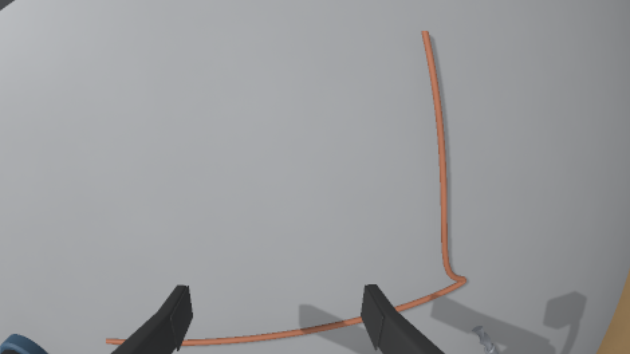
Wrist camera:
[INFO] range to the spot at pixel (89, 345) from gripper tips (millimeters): 206
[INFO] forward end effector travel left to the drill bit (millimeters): 54
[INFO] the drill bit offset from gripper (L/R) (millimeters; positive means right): 223
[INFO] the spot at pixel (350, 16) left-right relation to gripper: right
